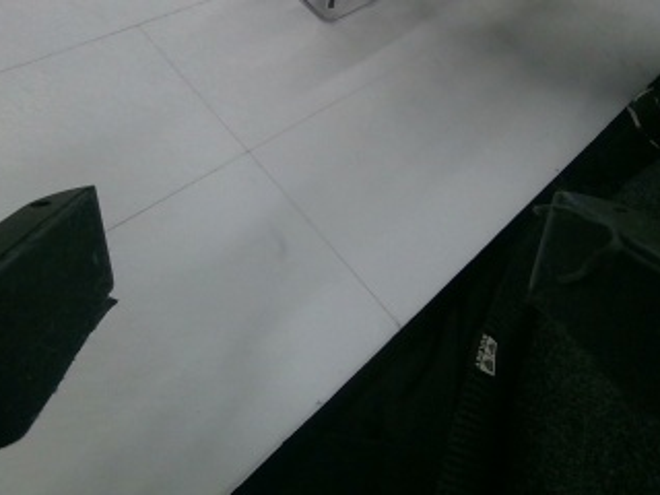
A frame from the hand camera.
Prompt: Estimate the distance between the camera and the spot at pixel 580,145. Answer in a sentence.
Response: The spot at pixel 580,145 has a depth from the camera of 0.293 m.

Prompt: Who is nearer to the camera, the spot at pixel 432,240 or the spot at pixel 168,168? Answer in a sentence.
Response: Out of the spot at pixel 432,240 and the spot at pixel 168,168, closest to the camera is the spot at pixel 168,168.

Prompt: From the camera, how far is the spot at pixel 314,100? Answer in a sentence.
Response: The estimated depth of the spot at pixel 314,100 from the camera is 0.238 m.

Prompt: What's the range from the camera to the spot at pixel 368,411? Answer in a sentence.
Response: The camera's distance to the spot at pixel 368,411 comes out to 0.246 m.

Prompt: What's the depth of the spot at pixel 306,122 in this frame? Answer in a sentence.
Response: Along the camera's viewing axis, the spot at pixel 306,122 is 0.230 m out.

